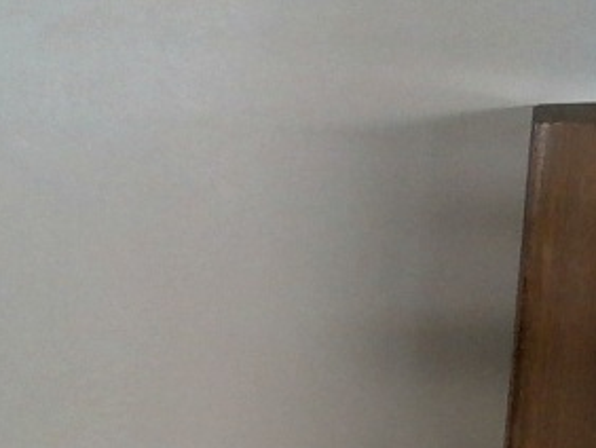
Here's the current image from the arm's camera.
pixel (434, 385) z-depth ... 0.62 m
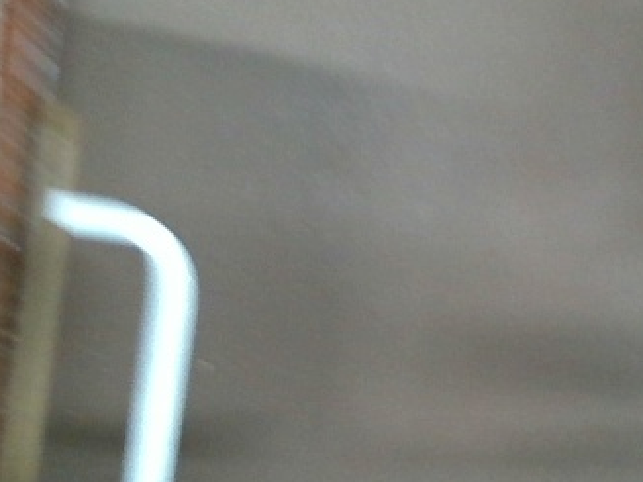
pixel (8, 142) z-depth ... 0.21 m
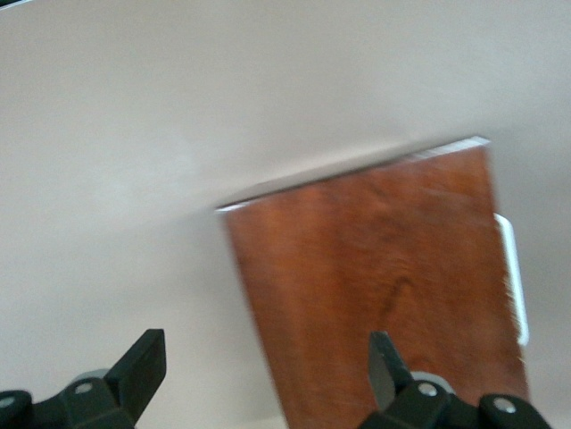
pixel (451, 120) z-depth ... 0.51 m
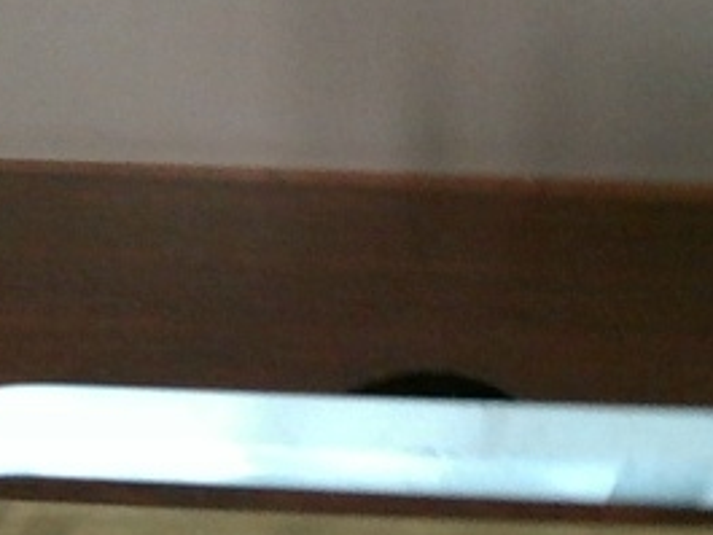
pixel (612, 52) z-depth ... 0.28 m
